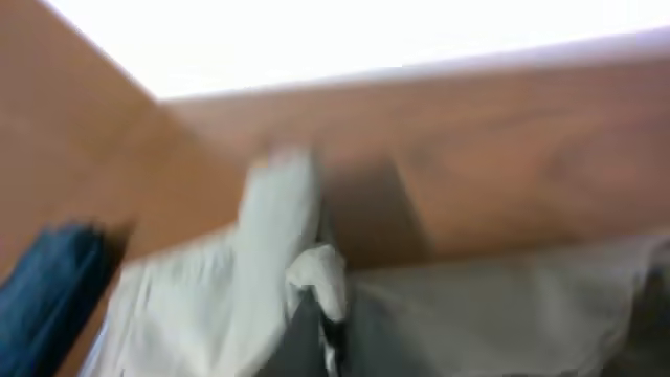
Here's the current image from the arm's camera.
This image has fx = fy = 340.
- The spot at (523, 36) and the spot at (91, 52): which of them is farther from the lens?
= spot at (91, 52)
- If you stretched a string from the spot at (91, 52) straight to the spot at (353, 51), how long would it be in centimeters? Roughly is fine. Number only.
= 63
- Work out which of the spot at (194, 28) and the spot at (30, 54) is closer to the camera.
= spot at (194, 28)
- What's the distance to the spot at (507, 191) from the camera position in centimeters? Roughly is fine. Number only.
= 20
